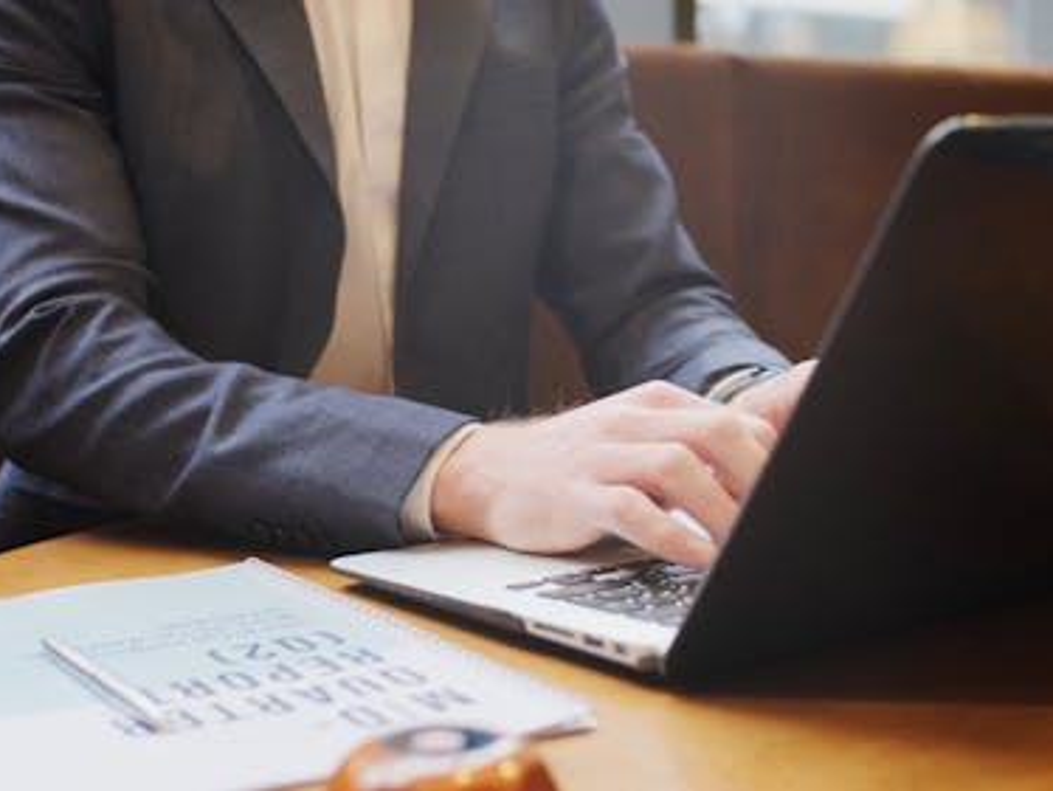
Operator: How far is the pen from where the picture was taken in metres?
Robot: 1.39
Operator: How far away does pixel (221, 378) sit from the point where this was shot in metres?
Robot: 1.85
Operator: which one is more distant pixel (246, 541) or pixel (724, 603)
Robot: pixel (246, 541)
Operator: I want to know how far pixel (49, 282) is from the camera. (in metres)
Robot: 1.97
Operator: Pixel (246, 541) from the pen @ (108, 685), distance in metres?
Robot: 0.41
